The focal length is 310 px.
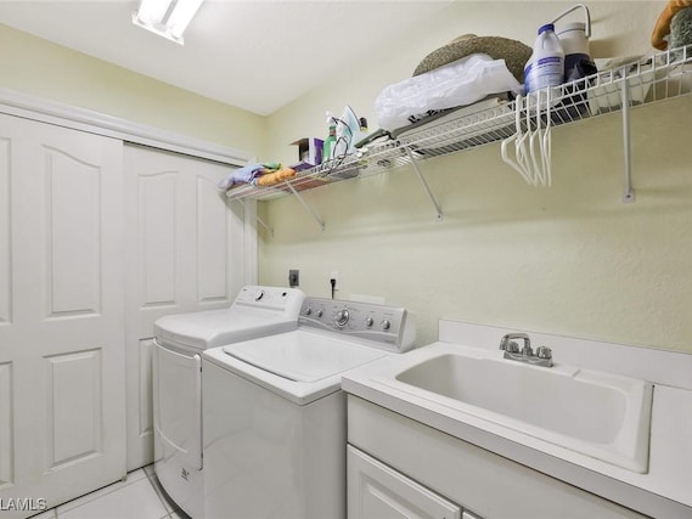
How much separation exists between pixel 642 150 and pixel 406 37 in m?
1.19

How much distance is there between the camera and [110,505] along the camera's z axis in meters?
1.73

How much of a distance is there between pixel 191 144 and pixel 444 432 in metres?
2.31

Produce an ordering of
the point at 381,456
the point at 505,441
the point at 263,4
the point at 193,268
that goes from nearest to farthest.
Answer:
1. the point at 505,441
2. the point at 381,456
3. the point at 263,4
4. the point at 193,268

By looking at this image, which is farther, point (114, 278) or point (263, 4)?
point (114, 278)

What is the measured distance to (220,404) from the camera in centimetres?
129

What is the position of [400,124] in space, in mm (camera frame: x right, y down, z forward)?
(206, -503, 1163)

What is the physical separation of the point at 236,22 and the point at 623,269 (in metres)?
1.97

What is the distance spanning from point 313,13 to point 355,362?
1.62 m

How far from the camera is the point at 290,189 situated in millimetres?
1926

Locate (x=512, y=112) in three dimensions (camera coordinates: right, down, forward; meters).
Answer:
(0.52, -0.46, 0.97)

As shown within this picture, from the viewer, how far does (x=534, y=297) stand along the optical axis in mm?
1180

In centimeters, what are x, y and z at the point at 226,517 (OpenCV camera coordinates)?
(-48, 105, 128)

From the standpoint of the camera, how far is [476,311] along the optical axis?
4.37 ft

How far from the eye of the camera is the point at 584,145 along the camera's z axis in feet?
3.50

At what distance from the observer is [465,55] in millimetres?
1027

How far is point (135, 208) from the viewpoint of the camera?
2.02 metres

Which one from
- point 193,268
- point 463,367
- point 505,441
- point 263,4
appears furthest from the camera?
point 193,268

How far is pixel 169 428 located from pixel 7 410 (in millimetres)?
797

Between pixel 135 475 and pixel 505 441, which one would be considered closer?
pixel 505 441

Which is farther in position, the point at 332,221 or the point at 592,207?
the point at 332,221

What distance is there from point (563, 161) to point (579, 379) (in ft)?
2.44

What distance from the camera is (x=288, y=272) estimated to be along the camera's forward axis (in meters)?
2.30
